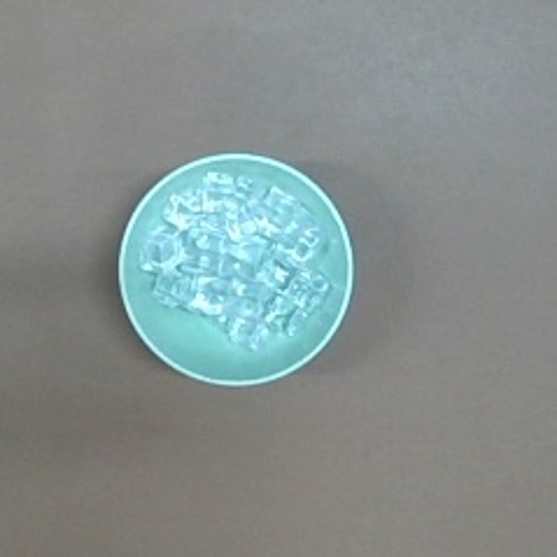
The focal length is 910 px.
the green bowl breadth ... 138 mm
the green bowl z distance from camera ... 548 mm
